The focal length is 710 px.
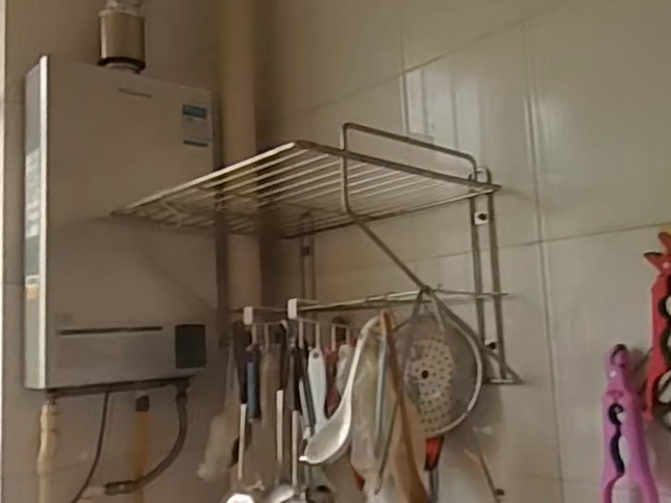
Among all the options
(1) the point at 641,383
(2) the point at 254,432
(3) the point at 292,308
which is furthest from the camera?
(2) the point at 254,432

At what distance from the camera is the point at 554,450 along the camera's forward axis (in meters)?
0.937

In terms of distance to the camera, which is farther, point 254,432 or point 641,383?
point 254,432

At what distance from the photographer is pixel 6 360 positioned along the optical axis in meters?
1.219

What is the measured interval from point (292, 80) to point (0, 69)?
20.81 inches

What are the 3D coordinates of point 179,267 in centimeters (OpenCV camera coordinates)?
(-27.9, 2.8, 127.5)

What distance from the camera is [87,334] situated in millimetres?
1158

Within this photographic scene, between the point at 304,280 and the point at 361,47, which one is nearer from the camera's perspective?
the point at 361,47

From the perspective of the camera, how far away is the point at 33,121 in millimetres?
1212

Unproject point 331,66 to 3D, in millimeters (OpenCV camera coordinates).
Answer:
(-7, -342, 1298)

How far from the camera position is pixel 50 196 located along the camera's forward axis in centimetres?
115.9

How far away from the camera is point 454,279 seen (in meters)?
1.082

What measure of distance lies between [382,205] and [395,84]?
22.6 centimetres

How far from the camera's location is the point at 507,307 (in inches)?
39.70

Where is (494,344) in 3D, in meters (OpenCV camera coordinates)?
(0.228, 0.133, 1.012)

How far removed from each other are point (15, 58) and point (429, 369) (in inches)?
36.03

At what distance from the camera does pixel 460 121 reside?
3.681ft

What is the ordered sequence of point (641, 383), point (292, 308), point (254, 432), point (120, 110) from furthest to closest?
point (120, 110) > point (254, 432) > point (292, 308) > point (641, 383)

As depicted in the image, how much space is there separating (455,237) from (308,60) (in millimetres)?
488

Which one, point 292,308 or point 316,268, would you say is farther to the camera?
point 316,268

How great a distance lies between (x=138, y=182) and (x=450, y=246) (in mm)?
560

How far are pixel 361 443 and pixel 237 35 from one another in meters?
0.881

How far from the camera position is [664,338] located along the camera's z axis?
798 millimetres
